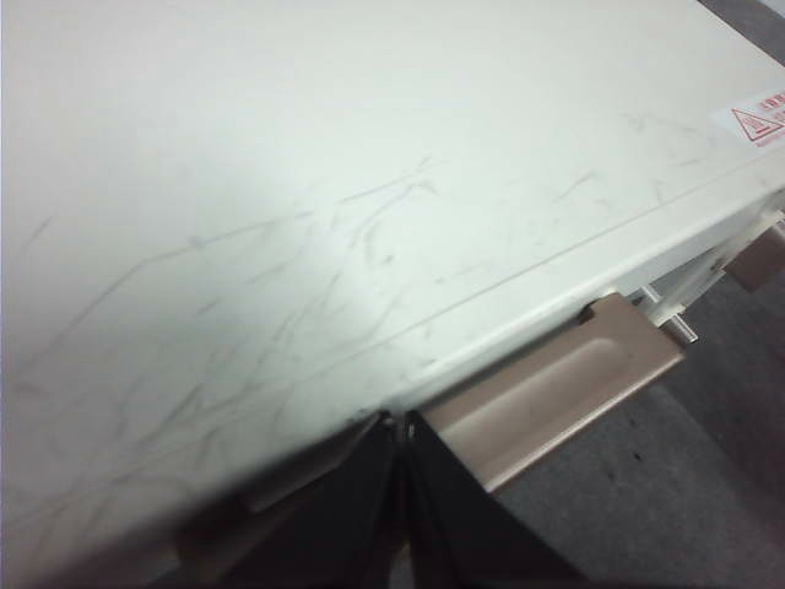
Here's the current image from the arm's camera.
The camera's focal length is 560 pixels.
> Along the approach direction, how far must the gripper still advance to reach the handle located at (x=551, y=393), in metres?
0.015
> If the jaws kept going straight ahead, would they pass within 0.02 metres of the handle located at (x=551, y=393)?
no
